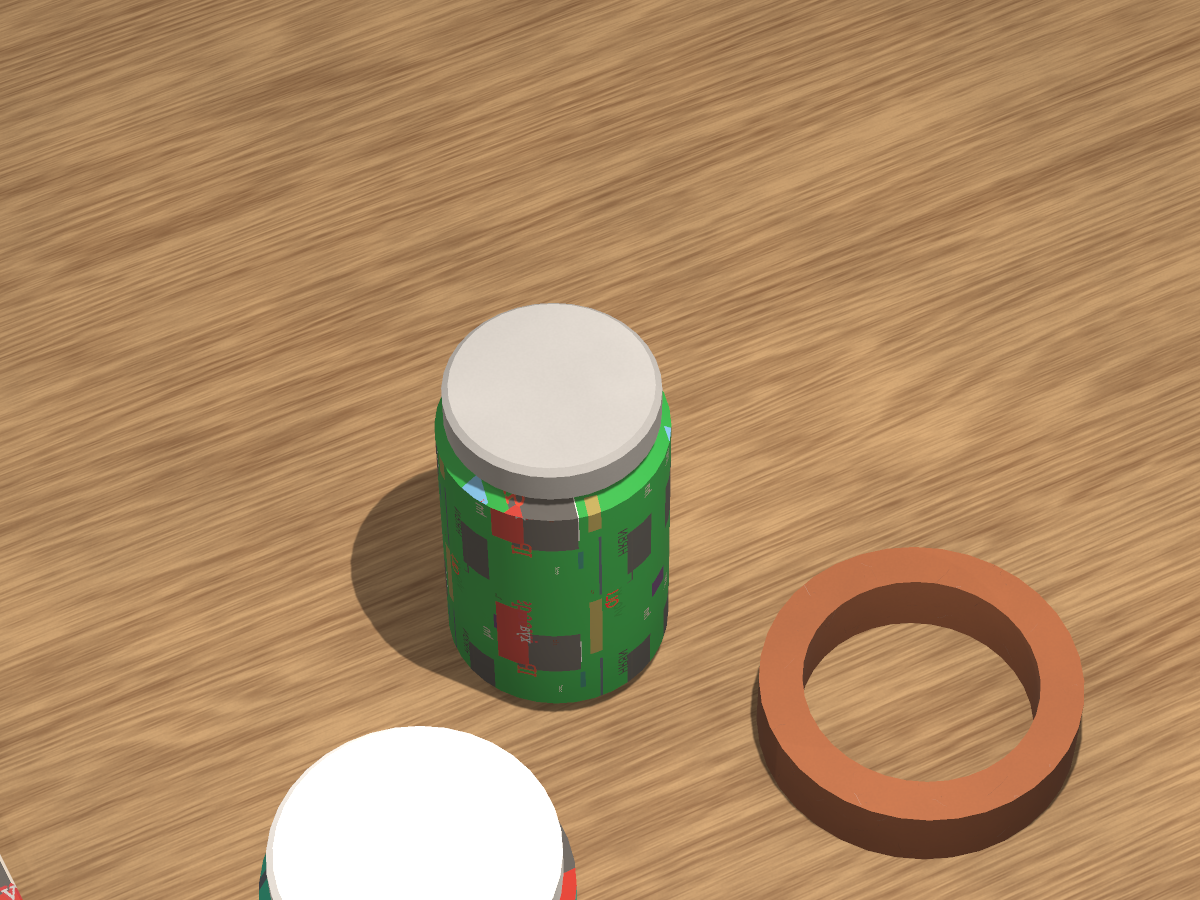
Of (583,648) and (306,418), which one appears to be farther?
(306,418)

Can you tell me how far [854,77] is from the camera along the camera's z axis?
128.1 cm

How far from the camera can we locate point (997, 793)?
3.495 feet

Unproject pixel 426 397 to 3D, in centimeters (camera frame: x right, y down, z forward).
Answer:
(-6.1, -1.8, 119.1)

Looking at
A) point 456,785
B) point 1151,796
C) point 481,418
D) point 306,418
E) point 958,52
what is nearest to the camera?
point 456,785

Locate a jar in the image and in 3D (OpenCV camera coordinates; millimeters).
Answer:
(555,501), at (-13, 15, 1026)

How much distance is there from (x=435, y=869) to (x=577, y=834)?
0.532 feet

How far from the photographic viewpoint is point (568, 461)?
1.015 m

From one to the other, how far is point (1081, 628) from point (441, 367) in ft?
0.795

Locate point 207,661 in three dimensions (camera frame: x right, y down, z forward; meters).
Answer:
(-0.129, 0.070, 1.126)

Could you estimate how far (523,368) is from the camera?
1036 mm

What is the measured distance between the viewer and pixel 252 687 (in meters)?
1.119

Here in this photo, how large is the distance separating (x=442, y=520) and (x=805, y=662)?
128 millimetres

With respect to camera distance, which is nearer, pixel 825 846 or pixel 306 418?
pixel 825 846

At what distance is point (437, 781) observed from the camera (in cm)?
94.4

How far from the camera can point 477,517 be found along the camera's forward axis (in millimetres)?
1039

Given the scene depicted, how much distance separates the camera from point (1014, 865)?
3.535 feet

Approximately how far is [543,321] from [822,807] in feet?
0.583
